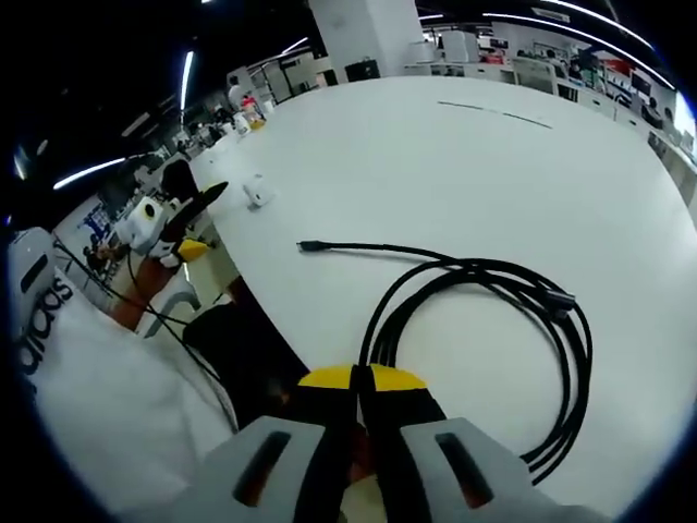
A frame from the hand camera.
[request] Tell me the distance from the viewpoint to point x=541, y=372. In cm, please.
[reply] 10.3cm
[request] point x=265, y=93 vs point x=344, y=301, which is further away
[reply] Point x=265, y=93
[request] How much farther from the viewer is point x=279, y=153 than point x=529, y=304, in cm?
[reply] 34.1cm
